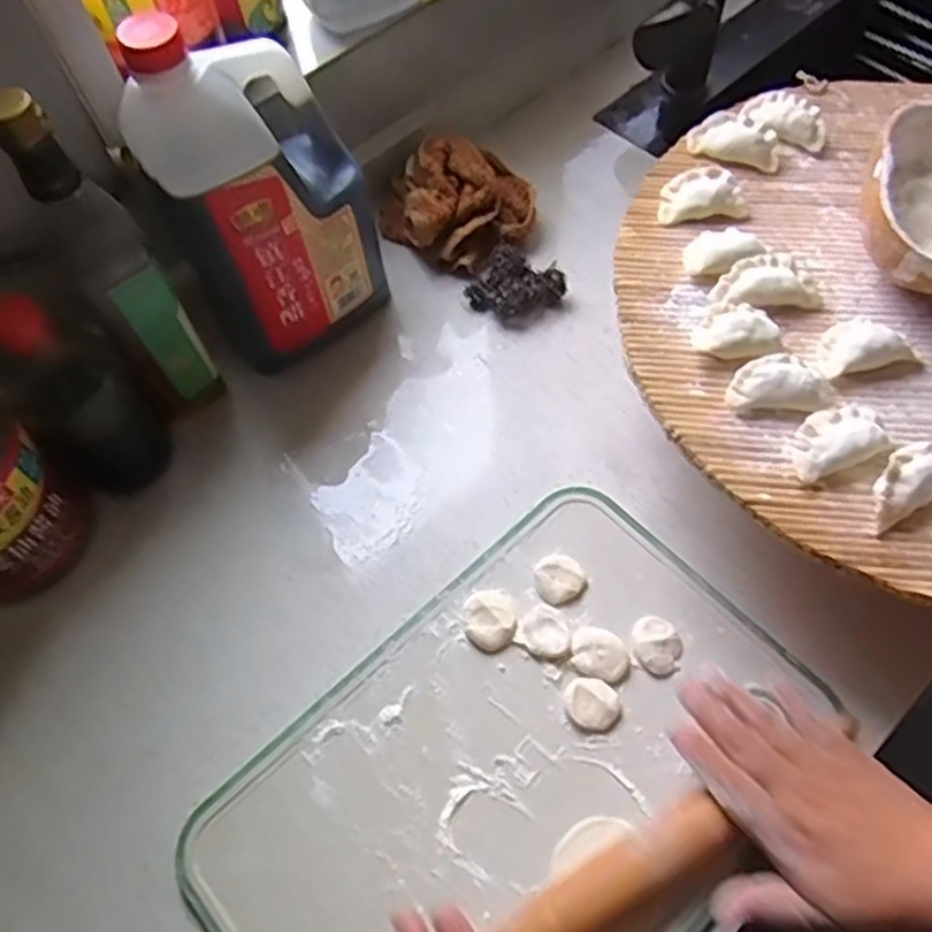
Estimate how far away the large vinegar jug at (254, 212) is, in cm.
55.2
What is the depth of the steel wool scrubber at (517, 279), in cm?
65.0
